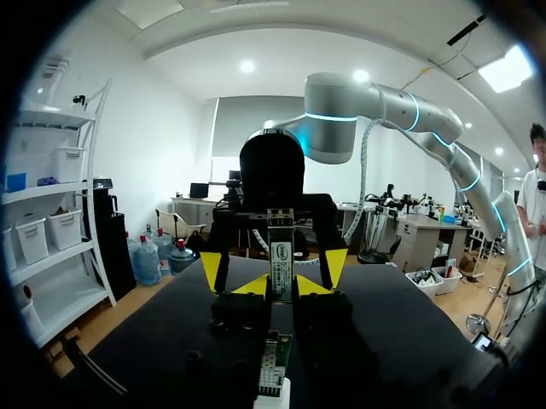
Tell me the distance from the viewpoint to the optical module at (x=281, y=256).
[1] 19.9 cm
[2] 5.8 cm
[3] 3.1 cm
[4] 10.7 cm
4
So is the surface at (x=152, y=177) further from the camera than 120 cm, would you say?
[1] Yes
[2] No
1
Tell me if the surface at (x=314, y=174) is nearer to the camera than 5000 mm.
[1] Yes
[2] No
1
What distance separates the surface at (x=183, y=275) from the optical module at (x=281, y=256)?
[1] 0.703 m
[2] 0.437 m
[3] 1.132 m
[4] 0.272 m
2
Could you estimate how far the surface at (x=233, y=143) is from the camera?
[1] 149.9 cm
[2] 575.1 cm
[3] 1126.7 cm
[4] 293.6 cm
4
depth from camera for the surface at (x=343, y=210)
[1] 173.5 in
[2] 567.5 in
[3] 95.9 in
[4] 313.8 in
3
